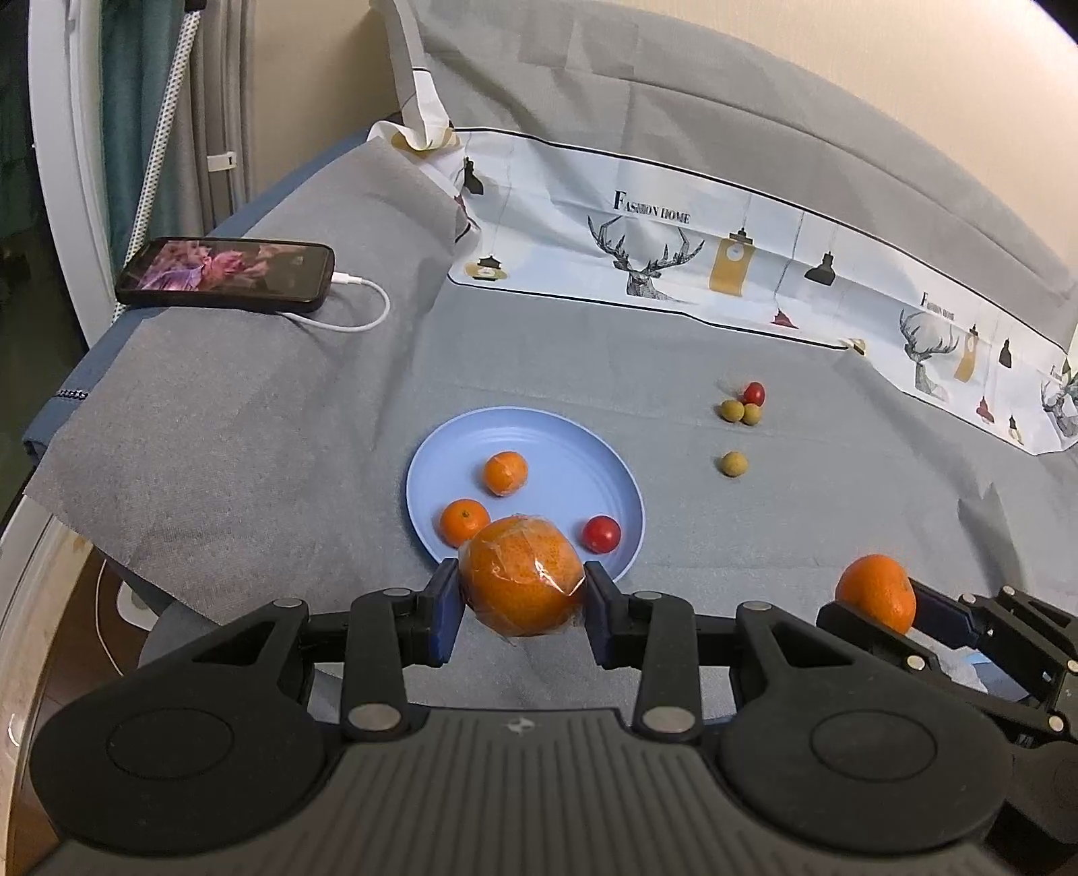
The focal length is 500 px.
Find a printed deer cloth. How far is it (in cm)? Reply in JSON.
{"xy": [674, 243], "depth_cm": 71.7}
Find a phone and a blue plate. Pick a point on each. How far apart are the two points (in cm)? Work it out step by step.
Phone: at (226, 275), depth ≈ 28.6 cm
Blue plate: at (540, 442), depth ≈ 46.7 cm
Offset across the image ≈ 24.6 cm
Depth offset = 46.7 − 28.6 = 18.1 cm
Total distance = √(offset across the image² + depth offset²) = √(24.6² + 18.1²) = 30.5 cm
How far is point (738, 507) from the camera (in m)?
0.479
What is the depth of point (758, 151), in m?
0.609
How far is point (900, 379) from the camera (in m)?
0.737
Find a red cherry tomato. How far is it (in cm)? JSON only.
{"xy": [753, 393], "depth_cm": 57.8}
